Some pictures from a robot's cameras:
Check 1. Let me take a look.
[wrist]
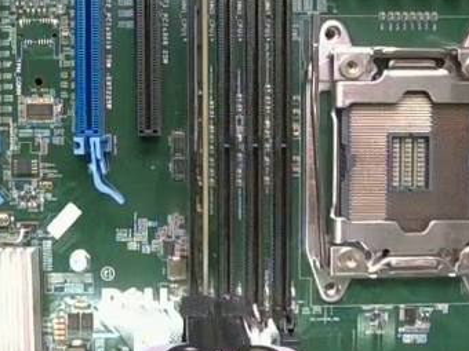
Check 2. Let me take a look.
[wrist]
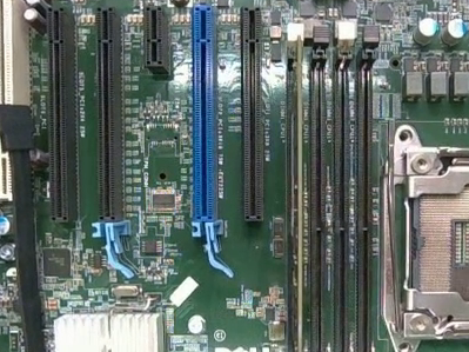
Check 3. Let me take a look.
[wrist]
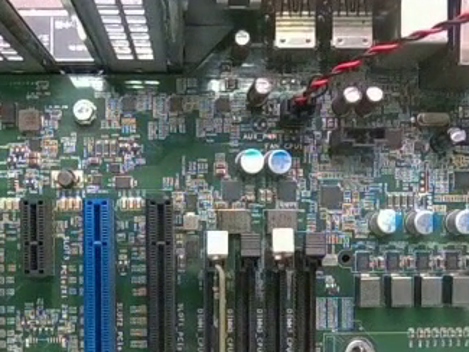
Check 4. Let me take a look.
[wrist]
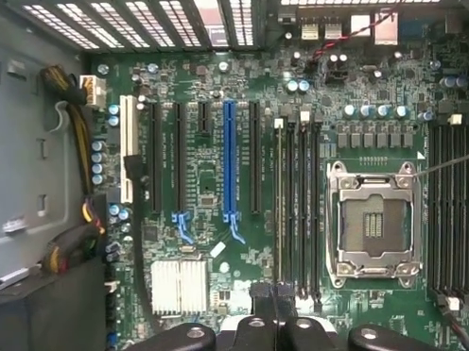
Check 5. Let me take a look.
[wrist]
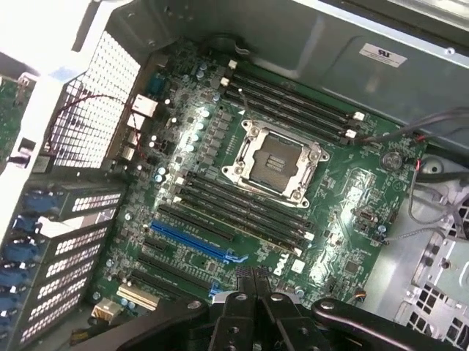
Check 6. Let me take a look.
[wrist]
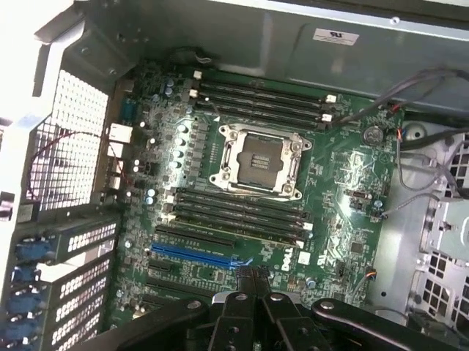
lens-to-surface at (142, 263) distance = 0.332 m
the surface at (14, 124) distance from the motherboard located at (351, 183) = 0.305 m
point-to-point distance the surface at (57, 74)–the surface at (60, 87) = 0.029 m
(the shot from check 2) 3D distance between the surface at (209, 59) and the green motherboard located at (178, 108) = 0.025 m
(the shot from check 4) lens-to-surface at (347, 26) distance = 0.284 m
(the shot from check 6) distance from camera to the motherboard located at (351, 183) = 0.316 m
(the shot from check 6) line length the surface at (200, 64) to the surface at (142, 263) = 0.236 m
